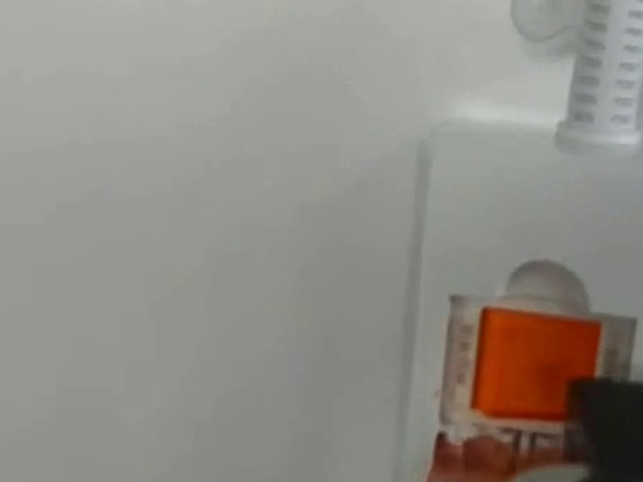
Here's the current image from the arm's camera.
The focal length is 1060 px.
Is point <545, 84> less than 4 inches from the camera? Write 1 for yes and 0 for no.
0

Is point <22, 243> less than 15 inches from the camera? Write 1 for yes and 0 for no.
1

Is point <33, 356> less than 18 inches from the camera? Write 1 for yes and 0 for no.
1

Is point <94, 81> less than 5 inches from the camera? Write 1 for yes and 0 for no.
0

Is point <379, 140> less than 4 inches from the camera? Write 1 for yes and 0 for no.
0

